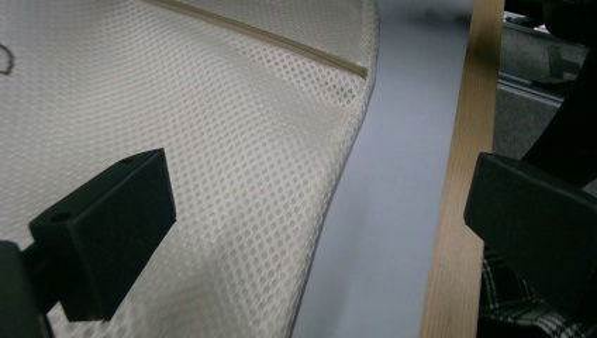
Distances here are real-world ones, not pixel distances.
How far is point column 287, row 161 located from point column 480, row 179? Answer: About 8.3 centimetres
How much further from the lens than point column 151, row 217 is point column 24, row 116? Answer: About 5.6 centimetres
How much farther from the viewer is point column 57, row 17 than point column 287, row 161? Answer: About 2.5 centimetres
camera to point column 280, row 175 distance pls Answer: About 14.3 centimetres
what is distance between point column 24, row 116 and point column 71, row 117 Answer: About 1.8 centimetres
